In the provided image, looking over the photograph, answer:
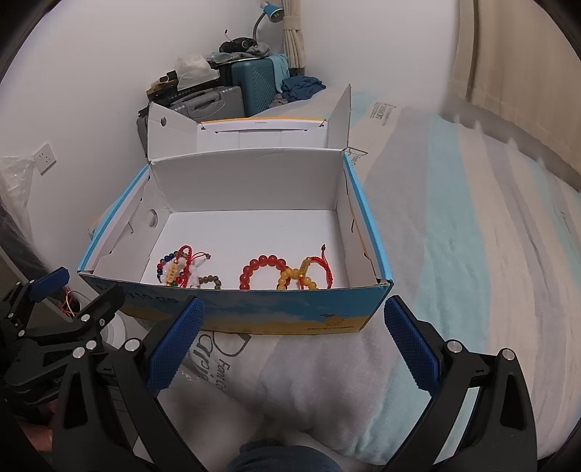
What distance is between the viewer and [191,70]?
65.0 cm

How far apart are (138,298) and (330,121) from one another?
20.66 inches

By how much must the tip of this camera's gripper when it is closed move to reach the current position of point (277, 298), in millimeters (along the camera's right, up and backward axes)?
(-17, -13, -45)

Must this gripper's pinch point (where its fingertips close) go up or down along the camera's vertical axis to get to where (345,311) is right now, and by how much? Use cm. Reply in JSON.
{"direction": "down", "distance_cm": 3.4}

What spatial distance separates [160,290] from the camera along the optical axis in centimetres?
16.9

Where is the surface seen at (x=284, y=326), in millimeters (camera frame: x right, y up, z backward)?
(-14, -97, -225)

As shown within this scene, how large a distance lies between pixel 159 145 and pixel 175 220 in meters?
0.152

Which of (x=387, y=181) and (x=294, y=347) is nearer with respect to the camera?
(x=294, y=347)

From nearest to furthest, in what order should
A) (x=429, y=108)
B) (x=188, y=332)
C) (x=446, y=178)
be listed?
1. (x=188, y=332)
2. (x=446, y=178)
3. (x=429, y=108)

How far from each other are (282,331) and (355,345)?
0.291 ft

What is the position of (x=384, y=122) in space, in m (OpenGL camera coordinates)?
(0.366, 0.478, -0.804)

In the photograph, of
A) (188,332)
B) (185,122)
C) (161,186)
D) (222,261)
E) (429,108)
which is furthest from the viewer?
(429,108)

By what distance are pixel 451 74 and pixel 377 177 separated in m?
0.942

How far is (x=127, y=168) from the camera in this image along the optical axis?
748mm

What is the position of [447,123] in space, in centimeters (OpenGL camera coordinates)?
(74.3, 55.8, -81.7)

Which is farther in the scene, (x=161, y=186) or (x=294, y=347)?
(x=161, y=186)

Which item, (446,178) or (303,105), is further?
(303,105)

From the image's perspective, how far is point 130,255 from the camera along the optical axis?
0.895 ft

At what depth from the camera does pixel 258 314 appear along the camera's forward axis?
0.199 metres

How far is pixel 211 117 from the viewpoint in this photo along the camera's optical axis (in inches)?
30.38

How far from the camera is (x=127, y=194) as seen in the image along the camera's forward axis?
0.854 ft

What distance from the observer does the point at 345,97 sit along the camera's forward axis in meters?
0.325

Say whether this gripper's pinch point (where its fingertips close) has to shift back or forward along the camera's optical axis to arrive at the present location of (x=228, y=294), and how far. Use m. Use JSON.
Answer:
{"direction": "forward", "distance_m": 0.040}

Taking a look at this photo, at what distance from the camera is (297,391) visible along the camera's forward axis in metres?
0.205

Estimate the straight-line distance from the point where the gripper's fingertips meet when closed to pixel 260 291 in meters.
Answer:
0.046

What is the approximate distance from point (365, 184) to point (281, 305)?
36.8 cm

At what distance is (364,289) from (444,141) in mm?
875
